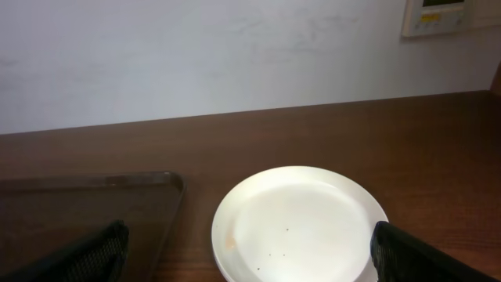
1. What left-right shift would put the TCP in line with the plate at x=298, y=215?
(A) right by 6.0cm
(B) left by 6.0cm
(A)
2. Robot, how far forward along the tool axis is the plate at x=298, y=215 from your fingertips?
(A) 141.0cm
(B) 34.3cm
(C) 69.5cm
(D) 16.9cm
(D)
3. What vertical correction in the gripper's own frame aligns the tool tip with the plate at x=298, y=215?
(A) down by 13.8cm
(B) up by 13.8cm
(A)
